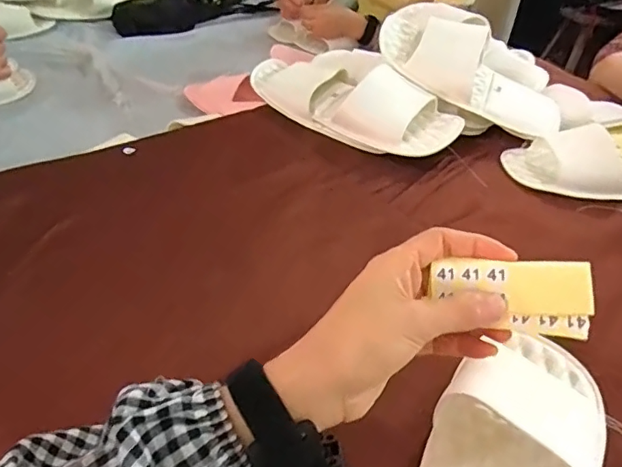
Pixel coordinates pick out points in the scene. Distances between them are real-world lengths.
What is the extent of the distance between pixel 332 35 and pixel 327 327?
3.184ft

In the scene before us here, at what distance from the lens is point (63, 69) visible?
36.48 inches

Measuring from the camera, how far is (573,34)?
7.903ft

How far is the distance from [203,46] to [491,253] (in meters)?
0.978

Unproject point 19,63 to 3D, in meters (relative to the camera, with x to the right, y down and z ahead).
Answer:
(-0.537, -0.314, 0.946)

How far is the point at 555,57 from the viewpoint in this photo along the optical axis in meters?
2.495

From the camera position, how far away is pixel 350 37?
1.139 m

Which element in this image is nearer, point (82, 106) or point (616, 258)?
point (616, 258)

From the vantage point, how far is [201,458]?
10.15 inches

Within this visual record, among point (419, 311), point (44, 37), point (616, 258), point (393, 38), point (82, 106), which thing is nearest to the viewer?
point (419, 311)

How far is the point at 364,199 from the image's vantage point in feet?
1.863

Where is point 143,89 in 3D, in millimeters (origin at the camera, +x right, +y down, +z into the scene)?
(-280, -239, 861)

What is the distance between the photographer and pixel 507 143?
0.688m

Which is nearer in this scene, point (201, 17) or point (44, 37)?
point (44, 37)

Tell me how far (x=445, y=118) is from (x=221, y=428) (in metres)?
0.498

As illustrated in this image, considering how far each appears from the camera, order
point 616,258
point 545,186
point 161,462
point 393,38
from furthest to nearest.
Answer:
point 393,38 > point 545,186 > point 616,258 > point 161,462

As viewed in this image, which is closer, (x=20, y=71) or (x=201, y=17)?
(x=20, y=71)

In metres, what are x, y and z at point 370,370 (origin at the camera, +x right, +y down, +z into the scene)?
(0.030, 0.070, 0.271)

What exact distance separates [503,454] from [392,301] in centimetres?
15.5

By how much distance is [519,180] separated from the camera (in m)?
0.625

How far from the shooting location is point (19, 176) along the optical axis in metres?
0.538

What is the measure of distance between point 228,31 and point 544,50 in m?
1.941

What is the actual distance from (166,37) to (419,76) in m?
0.668
